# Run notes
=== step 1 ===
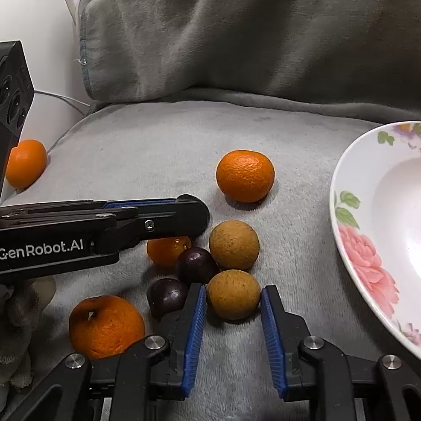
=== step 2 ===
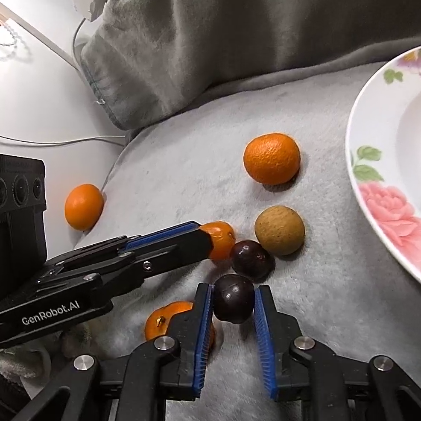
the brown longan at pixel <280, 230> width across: 26 millimetres.
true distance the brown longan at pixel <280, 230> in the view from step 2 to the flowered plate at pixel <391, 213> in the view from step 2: 58 millimetres.
